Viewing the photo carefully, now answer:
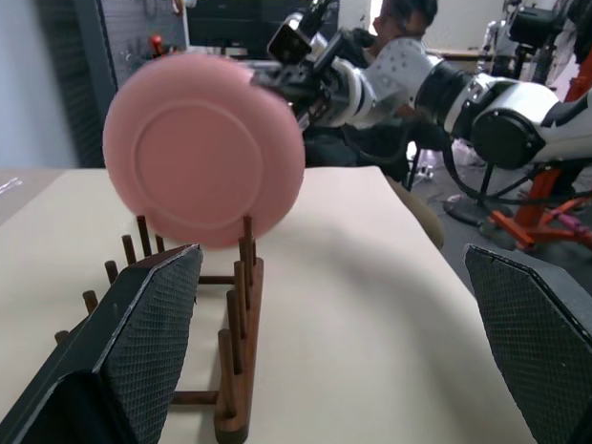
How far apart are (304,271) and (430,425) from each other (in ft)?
0.68

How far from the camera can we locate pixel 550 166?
0.34 metres

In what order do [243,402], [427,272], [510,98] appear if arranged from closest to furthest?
[243,402] → [510,98] → [427,272]

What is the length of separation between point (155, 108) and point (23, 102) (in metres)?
0.85

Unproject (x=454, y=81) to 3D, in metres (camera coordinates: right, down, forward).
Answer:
(0.159, -0.141, 0.373)

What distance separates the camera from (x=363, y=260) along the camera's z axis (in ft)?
1.51

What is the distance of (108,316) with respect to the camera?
64 mm

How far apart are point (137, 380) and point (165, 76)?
0.912 feet

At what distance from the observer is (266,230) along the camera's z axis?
0.36 metres

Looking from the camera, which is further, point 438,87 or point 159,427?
point 438,87

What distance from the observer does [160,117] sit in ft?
1.00

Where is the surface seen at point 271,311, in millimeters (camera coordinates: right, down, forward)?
(-24, 89, 373)

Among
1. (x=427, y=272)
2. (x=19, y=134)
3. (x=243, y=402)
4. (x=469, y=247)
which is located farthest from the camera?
(x=19, y=134)

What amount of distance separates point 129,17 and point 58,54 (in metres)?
0.23

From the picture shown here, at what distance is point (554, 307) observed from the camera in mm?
67

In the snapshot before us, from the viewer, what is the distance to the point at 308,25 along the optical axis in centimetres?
36.0

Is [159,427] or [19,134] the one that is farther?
[19,134]

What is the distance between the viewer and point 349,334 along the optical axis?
1.143 feet

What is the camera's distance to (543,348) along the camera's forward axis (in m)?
0.07

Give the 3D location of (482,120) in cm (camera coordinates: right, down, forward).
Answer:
(17.4, -9.4, 34.5)

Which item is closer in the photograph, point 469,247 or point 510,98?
point 469,247

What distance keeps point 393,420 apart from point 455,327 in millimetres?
129

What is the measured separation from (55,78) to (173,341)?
1226mm
